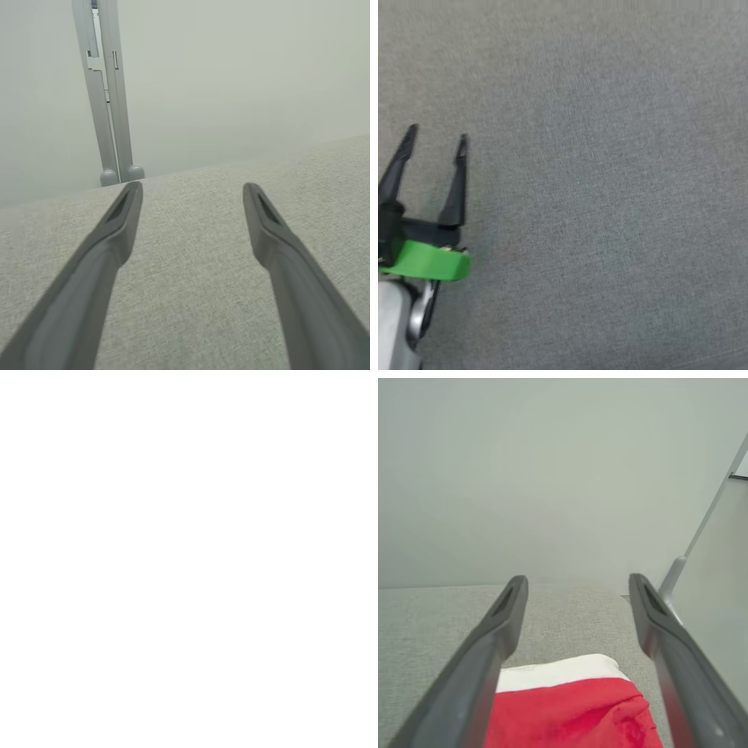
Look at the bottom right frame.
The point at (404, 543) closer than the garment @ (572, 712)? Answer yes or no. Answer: No.
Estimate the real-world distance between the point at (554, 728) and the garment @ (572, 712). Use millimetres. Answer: 21 millimetres.
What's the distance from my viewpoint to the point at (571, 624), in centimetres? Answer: 33.2 centimetres.
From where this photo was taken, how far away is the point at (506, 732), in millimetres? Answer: 220 millimetres.
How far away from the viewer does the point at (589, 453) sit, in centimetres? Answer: 50.1 centimetres.
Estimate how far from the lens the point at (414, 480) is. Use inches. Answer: 18.1 inches.
